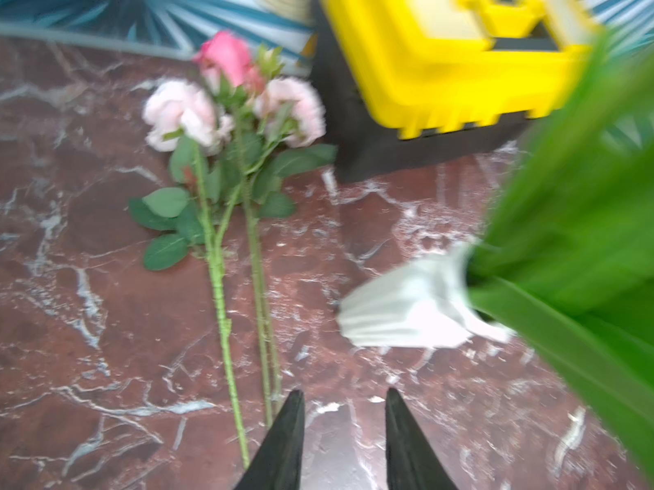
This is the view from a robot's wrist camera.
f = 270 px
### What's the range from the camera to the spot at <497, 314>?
around 123 mm

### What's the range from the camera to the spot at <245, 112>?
around 311 mm

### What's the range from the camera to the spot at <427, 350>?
around 328 mm

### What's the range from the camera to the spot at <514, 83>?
around 256 mm

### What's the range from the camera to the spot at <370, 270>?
around 337 mm

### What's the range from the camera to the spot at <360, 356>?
around 303 mm

